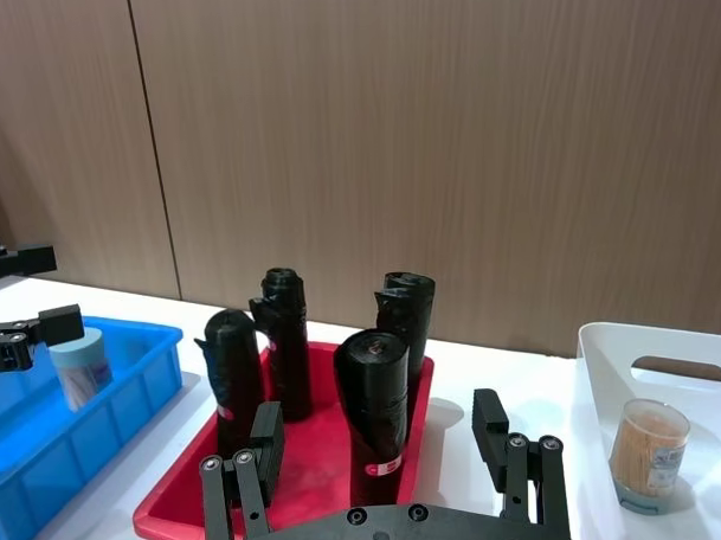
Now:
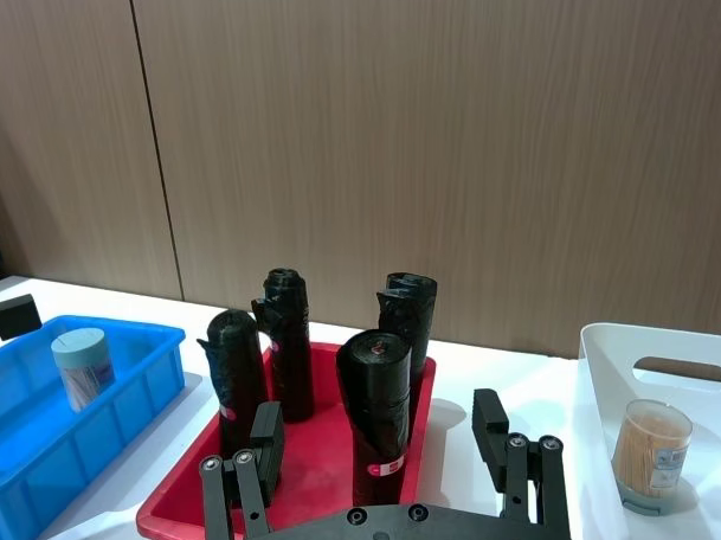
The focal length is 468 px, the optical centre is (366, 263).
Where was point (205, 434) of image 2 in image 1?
[203, 433]
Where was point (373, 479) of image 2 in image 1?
[370, 478]
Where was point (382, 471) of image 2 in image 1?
[380, 471]
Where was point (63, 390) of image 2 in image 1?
[60, 389]
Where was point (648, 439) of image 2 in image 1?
[645, 439]
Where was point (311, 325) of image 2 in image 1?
[309, 324]
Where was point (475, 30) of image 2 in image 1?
[473, 29]
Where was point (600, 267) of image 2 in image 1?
[598, 266]
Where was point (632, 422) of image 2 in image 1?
[630, 421]
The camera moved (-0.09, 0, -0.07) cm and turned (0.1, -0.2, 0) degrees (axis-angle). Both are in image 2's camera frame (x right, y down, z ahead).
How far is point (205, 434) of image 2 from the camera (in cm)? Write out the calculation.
Match in image 1: (203, 433)
Lens distortion: small
Corrected for the turn = (203, 433) rotated by (-0.1, 0.2, 0) degrees = (205, 434)
Parallax in x = 205 - 205 = 0 px, too small to triangulate
Depth ≈ 36.6 cm
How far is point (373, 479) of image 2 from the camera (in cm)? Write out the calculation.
Match in image 1: (370, 478)
Lens distortion: small
Corrected for the turn = (370, 478) rotated by (-0.1, 0.2, 0) degrees = (372, 479)
Parallax in x = 372 - 373 = -1 px, too small to triangulate
Depth ≈ 33.2 cm
